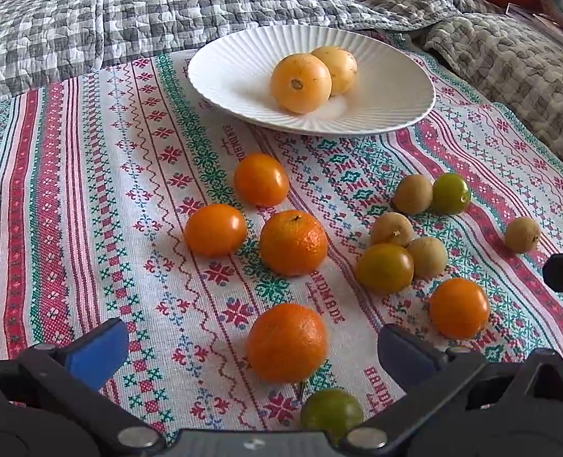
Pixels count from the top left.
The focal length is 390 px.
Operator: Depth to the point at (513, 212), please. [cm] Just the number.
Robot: 26.3
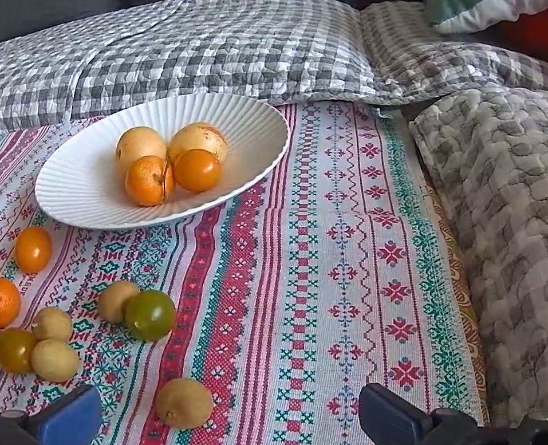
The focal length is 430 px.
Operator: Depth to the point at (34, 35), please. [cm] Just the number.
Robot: 86.3
